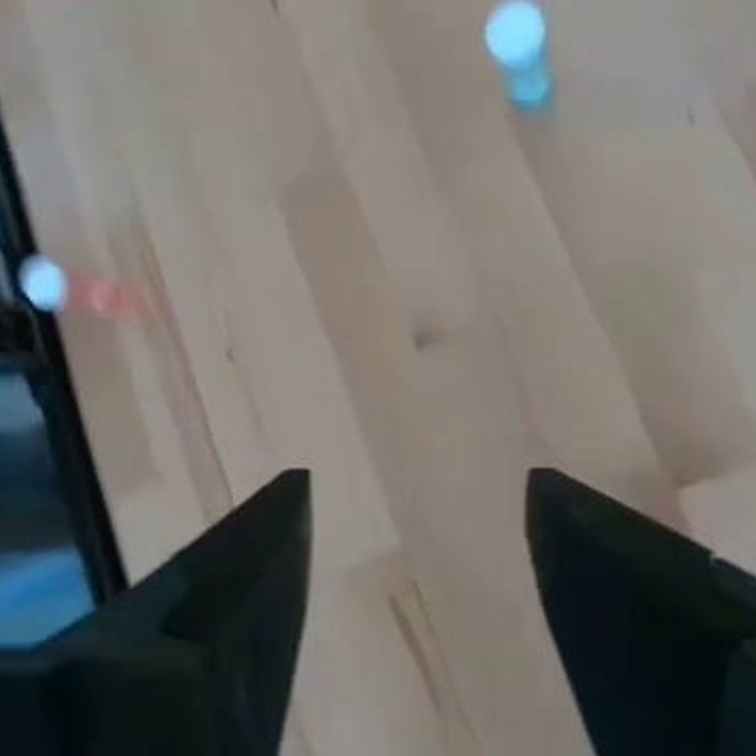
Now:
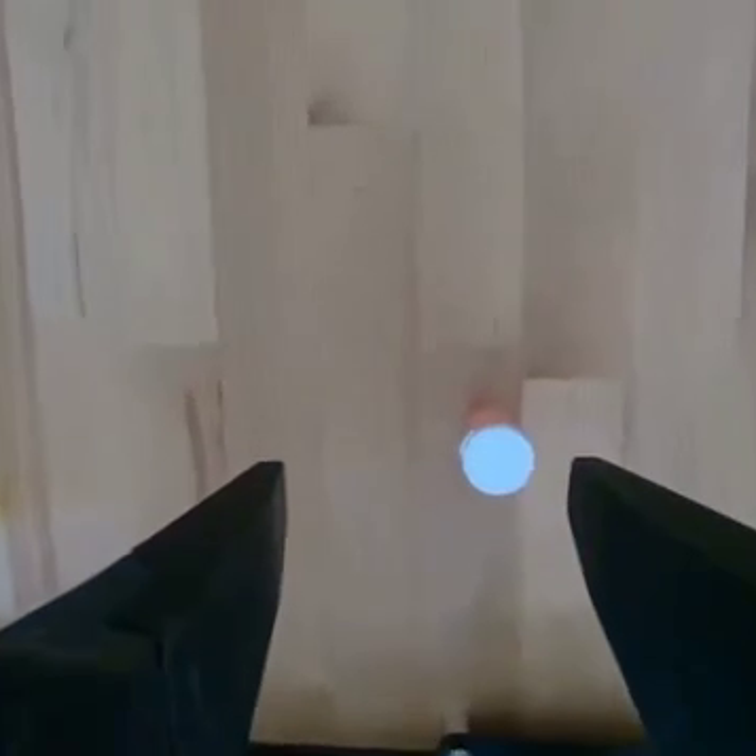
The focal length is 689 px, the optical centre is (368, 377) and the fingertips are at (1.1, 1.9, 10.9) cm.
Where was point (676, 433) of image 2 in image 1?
out of view
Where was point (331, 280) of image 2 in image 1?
[475, 463]
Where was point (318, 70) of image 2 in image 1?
[411, 306]
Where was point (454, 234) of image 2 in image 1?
[561, 389]
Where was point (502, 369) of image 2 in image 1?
[653, 488]
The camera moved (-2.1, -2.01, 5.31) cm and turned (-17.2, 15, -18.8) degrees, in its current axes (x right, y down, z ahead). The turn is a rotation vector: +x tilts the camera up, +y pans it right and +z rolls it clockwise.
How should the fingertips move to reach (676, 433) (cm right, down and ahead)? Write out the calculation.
In image 1: out of view, so can't triangulate
Depth ~ 30.7 cm
Right of the camera = (x - centre x) * depth / focal length = (676 - 368) * 30.7 / 689 = 13.7 cm
Down from the camera = (y - centre y) * depth / focal length = (433 - 377) * 30.7 / 689 = 2.5 cm
From the fingertips = (right, down, depth) - fingertips = (13.7, 2.5, 30.7) - (1.1, 1.9, 10.9) = (12.6, 0.6, 19.8) cm
Between the fingers? no
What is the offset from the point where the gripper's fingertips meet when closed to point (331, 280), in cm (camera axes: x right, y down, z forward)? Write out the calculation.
In image 1: (475, 463)
Lens distortion: small
Without the rotation = (475, 463) rotated by (17.2, -15, 18.8) degrees = (296, 257)
Shift in x = 296 - 331 = -35 px
Pixels from centre = 296 - 368 = -72 px
Depth = (focal length * move right - pixels from centre * move ahead) / shift = (689 * (-2.1) - (-72) * 5.31) / (-35) = (-1446.9 - (-382.32)) / (-35) = -1064.58 / (-35) = 30.4 cm
Right of the camera = (x - centre x) * depth / focal length = (331 - 368) * 30.4 / 689 = -1.6 cm
Down from the camera = (y - centre y) * depth / focal length = (280 - 377) * 30.4 / 689 = -4.3 cm
From the fingertips = (right, down, depth) - fingertips = (-1.6, -4.3, 30.4) - (1.1, 1.9, 10.9) = (-2.7, -6.2, 19.5) cm
Between the fingers? no
